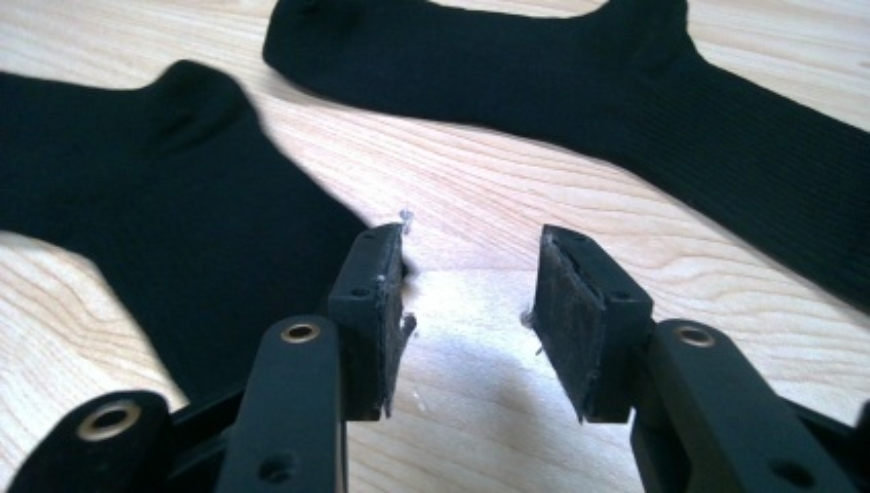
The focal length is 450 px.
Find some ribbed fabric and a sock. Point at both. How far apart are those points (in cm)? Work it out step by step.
Ribbed fabric: at (596, 83), depth: about 18.6 cm
Sock: at (148, 181), depth: about 16.8 cm
Offset in the image plane: about 18.1 cm
Depth offset = 18.6 - 16.8 = 1.8 cm
Distance = sqrt(offset in the image plane^2 + depth offset^2) = sqrt(18.1^2 + 1.8^2) = 18.2 cm
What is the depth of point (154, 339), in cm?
13.4
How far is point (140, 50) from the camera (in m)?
0.221
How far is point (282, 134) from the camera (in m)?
0.182
